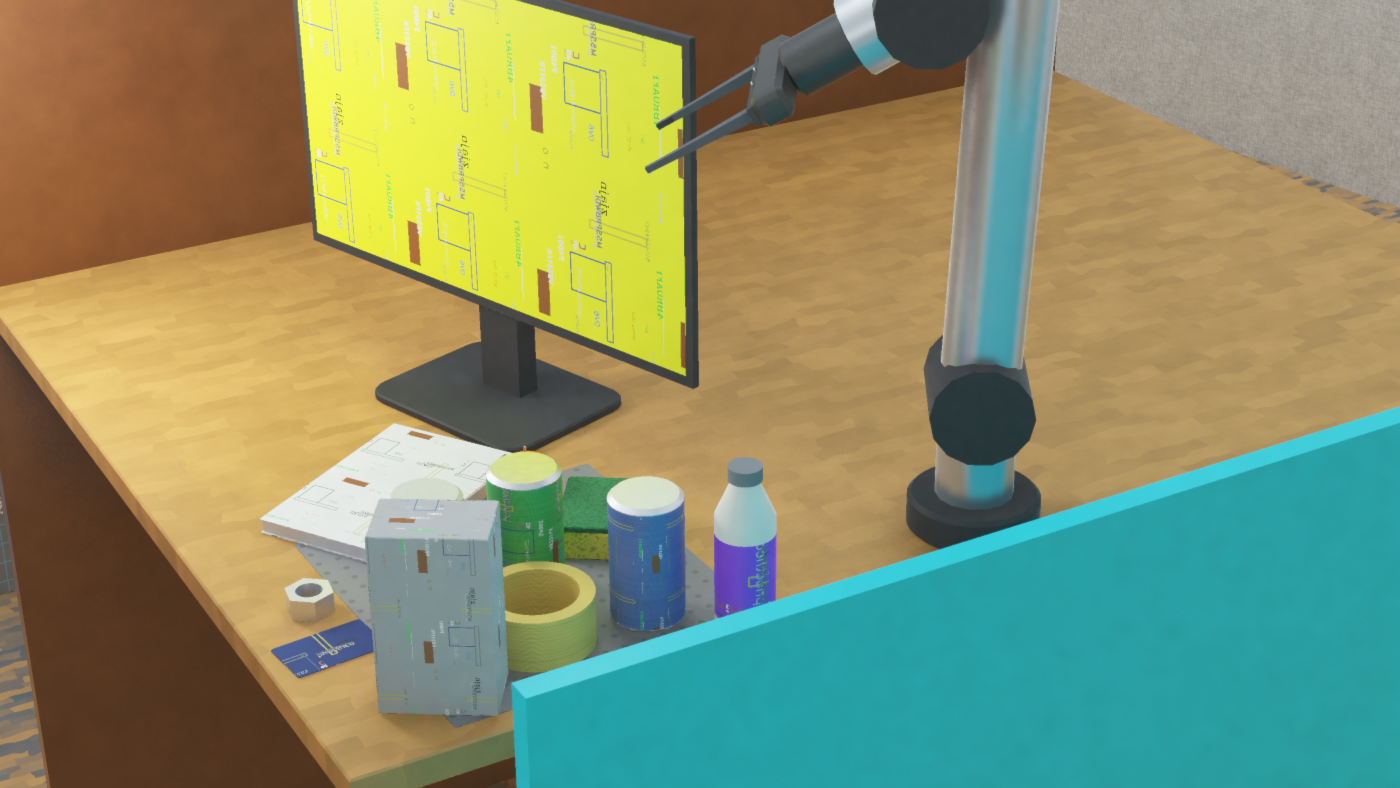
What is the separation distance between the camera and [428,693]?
194.4 cm

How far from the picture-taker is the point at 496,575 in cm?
192.5

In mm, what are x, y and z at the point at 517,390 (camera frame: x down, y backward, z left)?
(-4, -2450, 187)

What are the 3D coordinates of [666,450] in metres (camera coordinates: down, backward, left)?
(0.056, -2.367, 0.033)

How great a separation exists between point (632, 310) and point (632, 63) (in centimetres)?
24.7

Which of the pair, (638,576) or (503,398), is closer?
(638,576)

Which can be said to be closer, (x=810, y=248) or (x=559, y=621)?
(x=559, y=621)

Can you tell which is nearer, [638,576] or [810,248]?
[638,576]

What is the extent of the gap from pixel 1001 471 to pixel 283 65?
1097mm

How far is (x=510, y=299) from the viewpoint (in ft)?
7.844

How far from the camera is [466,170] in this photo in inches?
93.27

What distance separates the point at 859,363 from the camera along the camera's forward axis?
254.1 cm

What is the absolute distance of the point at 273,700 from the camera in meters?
2.019

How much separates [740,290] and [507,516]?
28.35 inches

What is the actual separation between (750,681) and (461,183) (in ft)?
3.154

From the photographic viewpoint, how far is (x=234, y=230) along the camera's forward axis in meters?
2.862

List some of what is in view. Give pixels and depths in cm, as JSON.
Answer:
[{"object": "box", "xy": [437, 606], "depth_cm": 190.6}, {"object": "bottle", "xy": [744, 541], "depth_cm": 200.5}]

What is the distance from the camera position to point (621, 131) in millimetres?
2198
